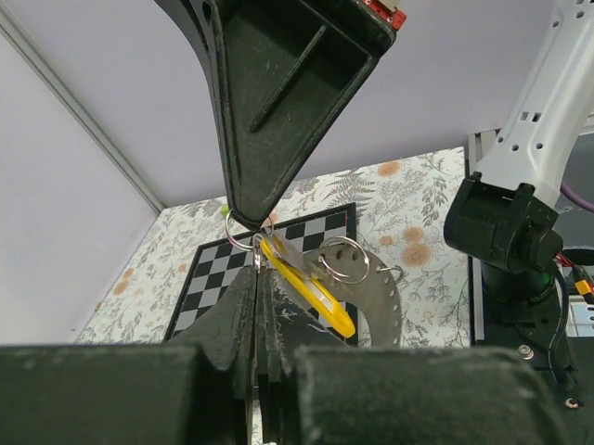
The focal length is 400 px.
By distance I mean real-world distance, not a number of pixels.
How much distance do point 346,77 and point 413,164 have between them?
1.872ft

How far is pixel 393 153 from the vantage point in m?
0.752

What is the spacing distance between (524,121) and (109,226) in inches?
32.44

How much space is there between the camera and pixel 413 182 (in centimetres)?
66.7

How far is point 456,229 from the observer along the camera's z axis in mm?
392

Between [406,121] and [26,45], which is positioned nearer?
[406,121]

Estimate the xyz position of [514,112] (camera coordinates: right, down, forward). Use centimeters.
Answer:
(20.1, -10.2, 38.3)

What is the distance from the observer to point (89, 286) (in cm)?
82.4

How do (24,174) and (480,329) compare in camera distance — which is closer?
(480,329)

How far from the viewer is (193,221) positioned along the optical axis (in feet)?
2.912

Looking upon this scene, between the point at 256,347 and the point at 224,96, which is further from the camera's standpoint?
the point at 224,96

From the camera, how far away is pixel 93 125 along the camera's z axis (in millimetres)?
862

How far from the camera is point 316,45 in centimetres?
14.9

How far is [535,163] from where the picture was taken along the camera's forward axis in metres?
0.357

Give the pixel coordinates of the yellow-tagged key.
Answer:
[308,286]

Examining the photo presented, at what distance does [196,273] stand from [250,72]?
1.955 ft

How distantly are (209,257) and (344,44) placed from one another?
2.022 ft

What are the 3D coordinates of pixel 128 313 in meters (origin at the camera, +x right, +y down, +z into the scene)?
(-0.325, 0.176, 0.743)
